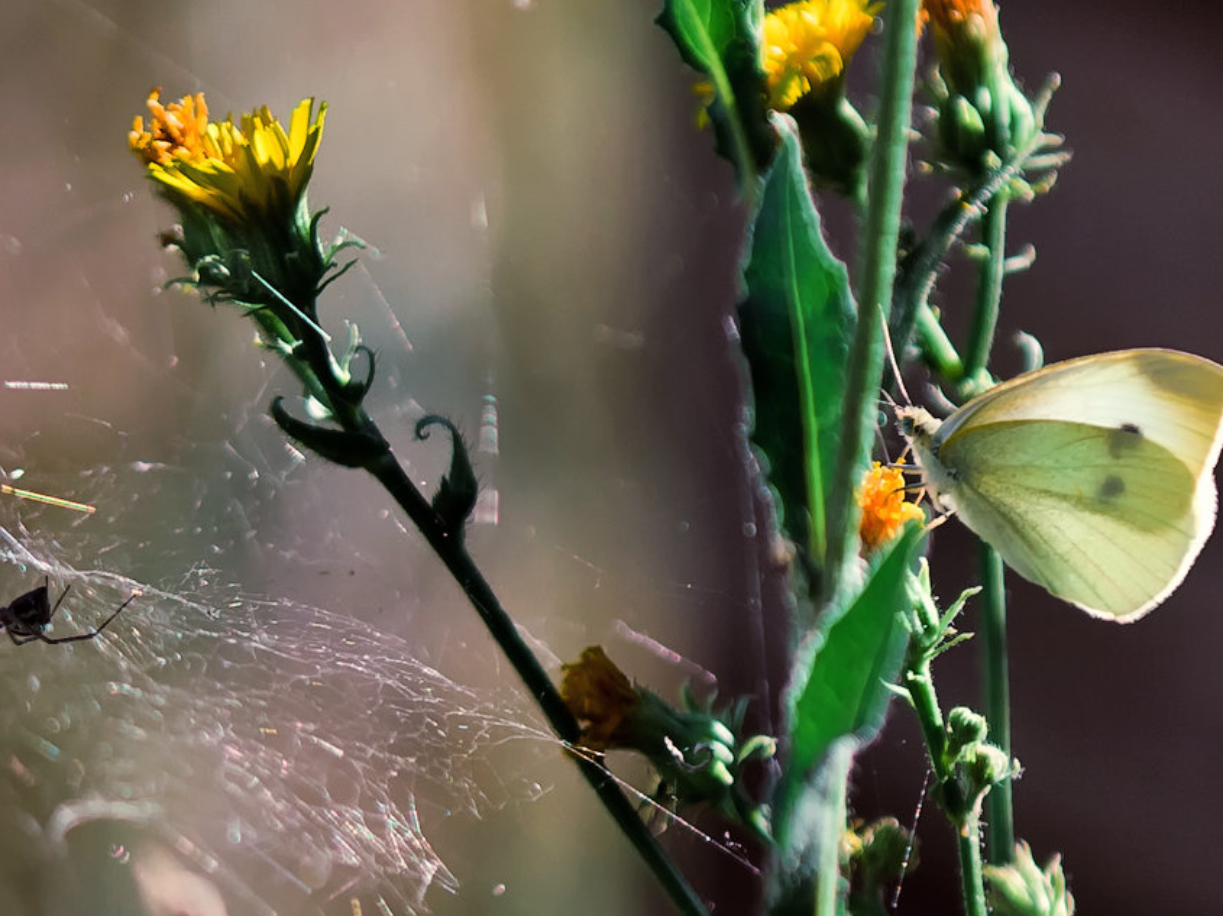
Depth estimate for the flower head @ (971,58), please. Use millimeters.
118
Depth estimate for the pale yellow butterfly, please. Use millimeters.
137
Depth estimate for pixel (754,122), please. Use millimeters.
103
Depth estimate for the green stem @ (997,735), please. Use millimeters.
119
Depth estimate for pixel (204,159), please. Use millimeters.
110
